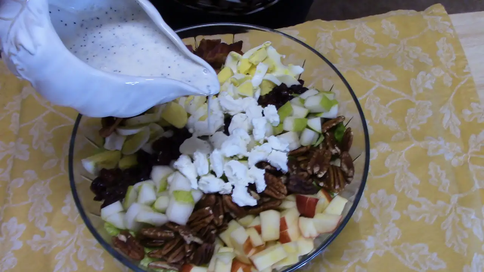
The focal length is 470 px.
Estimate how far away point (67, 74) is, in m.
0.28
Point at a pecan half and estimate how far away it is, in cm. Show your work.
Pixel: (157, 233)
Endpoints: (140, 231), (174, 235)
Apparent span = √((174 - 140)² + (235 - 231)²) = 34 px
True span ≈ 2.9 cm
Depth = focal length × true span / apparent span = 470 × 2.9 / 34 = 40.1 cm
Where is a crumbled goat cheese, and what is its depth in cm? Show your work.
Pixel: (186, 169)
Endpoints: (179, 156), (196, 188)
Apparent span = √((196 - 179)² + (188 - 156)²) = 36 px
True span ≈ 3.2 cm
Depth = focal length × true span / apparent span = 470 × 3.2 / 36 = 41.8 cm
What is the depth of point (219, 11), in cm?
56.7
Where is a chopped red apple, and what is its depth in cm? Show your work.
Pixel: (269, 257)
Endpoints: (253, 263), (284, 250)
Apparent span = √((284 - 253)² + (263 - 250)²) = 34 px
True span ≈ 2.7 cm
Depth = focal length × true span / apparent span = 470 × 2.7 / 34 = 37.3 cm
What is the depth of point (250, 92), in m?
0.46
